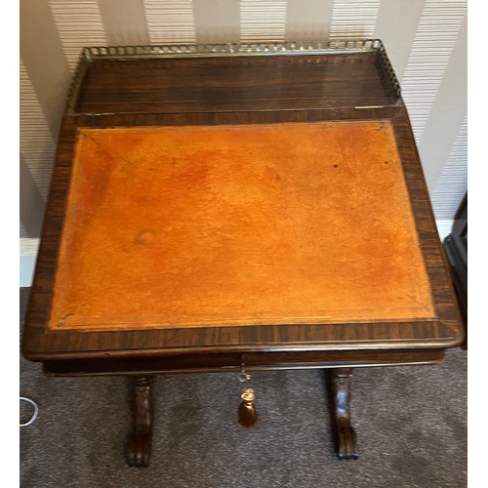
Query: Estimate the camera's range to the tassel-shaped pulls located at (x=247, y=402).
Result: Close to 1211 mm.
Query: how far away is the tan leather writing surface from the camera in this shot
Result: 1094 mm from the camera.
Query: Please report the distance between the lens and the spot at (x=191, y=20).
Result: 1284 mm from the camera.
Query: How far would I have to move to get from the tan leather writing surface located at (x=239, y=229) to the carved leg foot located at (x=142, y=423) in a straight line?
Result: Roughly 531 mm in a straight line.
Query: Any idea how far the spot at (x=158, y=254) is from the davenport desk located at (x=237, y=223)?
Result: Close to 118 mm.
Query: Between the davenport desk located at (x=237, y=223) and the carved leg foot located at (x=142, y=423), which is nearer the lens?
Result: Looks like the davenport desk.
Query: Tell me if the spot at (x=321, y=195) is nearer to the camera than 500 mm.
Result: No
